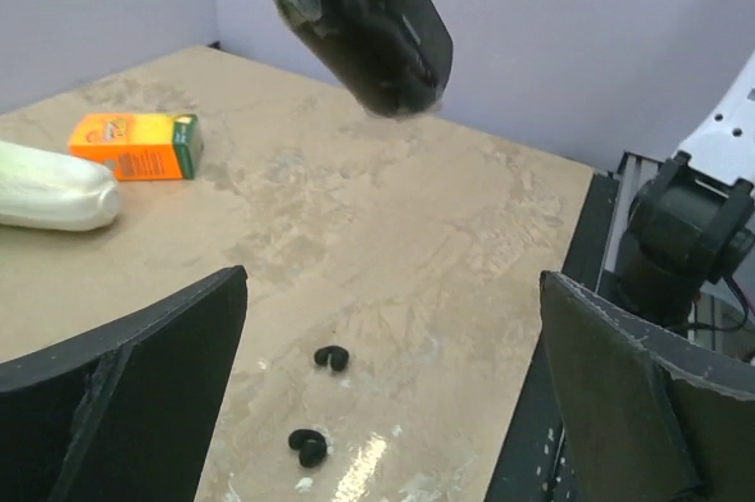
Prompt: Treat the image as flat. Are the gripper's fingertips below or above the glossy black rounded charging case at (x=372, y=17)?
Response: Below.

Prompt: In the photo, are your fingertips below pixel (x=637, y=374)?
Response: No.

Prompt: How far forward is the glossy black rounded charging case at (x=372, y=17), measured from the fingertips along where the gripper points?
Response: 1.9 centimetres.

